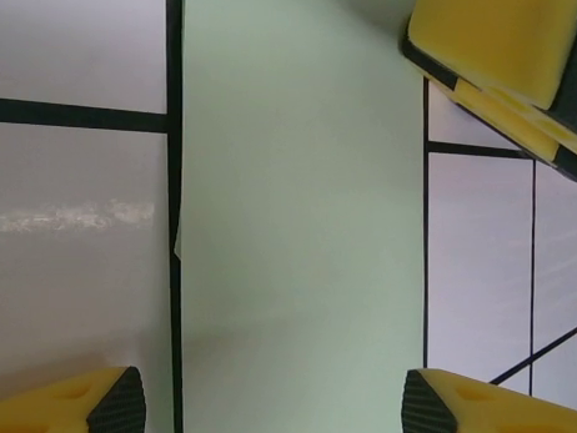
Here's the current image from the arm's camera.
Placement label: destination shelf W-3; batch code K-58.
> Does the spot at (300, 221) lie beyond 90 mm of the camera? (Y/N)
Y.
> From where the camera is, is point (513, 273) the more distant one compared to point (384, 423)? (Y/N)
Y.
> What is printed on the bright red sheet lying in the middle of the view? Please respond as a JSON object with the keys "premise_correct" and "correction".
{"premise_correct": false, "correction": "The sheet in the middle of the view is pale green rather than bright red, and no printing is visible on it."}
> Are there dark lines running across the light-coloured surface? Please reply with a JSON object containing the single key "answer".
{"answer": "yes"}
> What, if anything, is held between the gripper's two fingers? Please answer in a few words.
Nothing appears to be held.
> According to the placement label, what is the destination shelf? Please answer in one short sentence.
The destination shelf is W-3.
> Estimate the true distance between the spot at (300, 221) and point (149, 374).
Around 54 mm.
